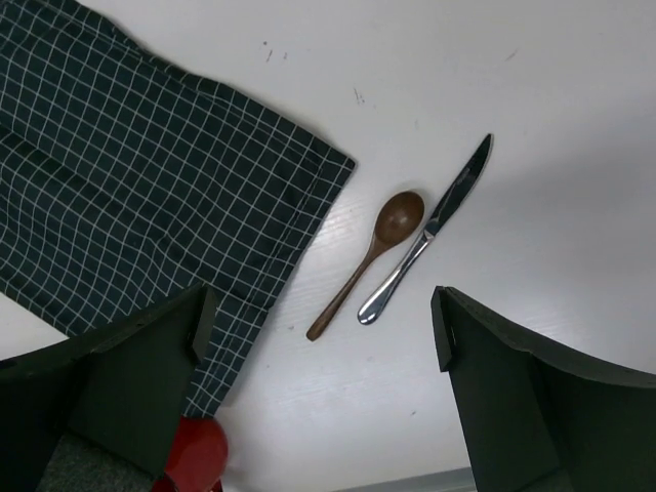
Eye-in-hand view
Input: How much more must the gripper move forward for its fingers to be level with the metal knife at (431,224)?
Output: The metal knife at (431,224) is 14.4cm ahead.
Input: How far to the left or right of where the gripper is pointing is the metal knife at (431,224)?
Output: 8.2cm right or so.
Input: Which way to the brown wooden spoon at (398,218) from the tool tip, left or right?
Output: Right for the brown wooden spoon at (398,218).
